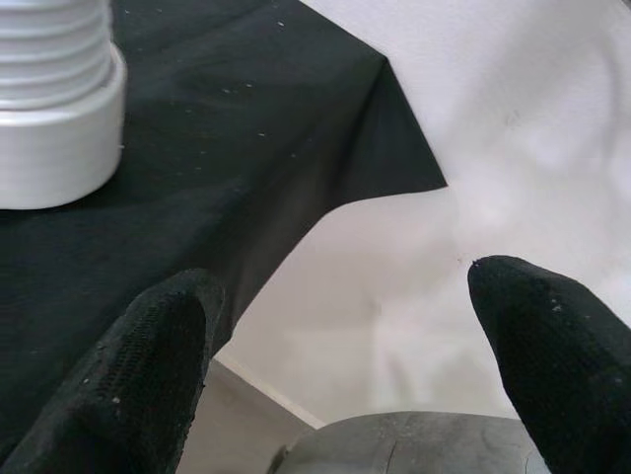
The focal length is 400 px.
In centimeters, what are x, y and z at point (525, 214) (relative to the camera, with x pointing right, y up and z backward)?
(18.4, 2.0, -36.8)

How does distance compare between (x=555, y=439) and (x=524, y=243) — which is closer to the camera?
(x=555, y=439)

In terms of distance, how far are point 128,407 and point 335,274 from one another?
48.0 cm

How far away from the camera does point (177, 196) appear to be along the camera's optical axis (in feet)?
0.617

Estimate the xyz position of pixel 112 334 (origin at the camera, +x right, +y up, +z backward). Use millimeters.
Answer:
(-37, -17, -70)

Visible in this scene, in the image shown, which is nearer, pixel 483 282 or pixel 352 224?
pixel 483 282

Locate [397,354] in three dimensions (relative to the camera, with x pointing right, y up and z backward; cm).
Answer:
(11.3, -17.4, -60.3)

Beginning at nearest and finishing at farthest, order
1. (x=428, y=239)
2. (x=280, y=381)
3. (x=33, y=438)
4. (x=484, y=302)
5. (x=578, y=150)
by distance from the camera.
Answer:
(x=33, y=438), (x=484, y=302), (x=578, y=150), (x=428, y=239), (x=280, y=381)

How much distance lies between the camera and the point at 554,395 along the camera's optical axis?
7.1cm

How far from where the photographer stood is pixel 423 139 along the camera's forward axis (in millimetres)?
365

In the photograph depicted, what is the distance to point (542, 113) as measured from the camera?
0.308 m

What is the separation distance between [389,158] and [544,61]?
148mm

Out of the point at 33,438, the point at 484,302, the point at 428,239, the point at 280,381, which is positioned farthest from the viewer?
the point at 280,381

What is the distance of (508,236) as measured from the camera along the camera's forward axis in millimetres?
390

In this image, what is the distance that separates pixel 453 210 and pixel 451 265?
74mm

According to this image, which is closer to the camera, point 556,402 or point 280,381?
point 556,402

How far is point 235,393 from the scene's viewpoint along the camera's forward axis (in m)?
0.816

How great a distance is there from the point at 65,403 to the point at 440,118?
34.2 cm

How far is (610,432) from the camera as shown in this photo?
6.0 centimetres

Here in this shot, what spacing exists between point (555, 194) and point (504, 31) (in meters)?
0.142

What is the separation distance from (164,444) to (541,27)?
324 millimetres

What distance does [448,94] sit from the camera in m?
0.331

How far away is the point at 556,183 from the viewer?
0.338m
